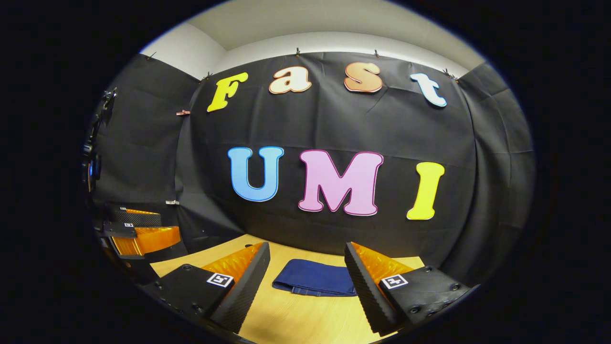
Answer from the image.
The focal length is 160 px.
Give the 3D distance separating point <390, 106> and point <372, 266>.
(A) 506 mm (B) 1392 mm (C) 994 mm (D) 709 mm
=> D
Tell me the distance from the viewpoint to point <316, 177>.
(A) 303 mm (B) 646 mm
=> B
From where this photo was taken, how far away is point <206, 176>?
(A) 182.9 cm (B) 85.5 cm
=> B
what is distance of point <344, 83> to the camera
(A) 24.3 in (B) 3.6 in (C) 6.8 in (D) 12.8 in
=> A
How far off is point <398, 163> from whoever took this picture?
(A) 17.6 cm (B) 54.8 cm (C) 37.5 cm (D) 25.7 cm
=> B
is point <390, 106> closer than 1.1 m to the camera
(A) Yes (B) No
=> A
